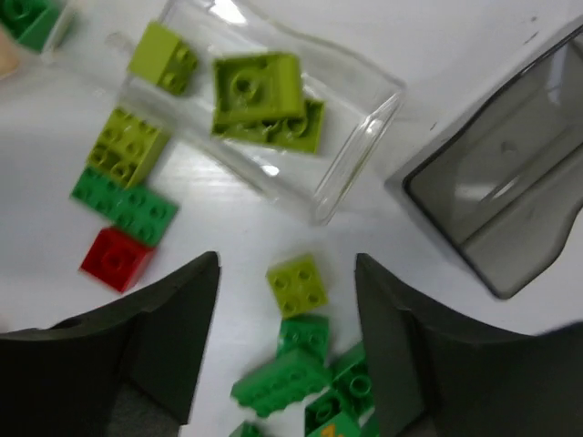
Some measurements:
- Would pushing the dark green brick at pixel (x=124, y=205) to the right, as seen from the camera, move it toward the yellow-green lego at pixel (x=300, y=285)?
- Yes.
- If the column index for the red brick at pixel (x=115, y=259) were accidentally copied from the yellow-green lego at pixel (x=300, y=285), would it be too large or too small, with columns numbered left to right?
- Too large.
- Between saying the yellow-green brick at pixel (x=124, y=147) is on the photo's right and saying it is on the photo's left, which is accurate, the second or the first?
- The second.
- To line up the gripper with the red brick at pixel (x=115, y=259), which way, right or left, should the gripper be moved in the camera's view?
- Left.
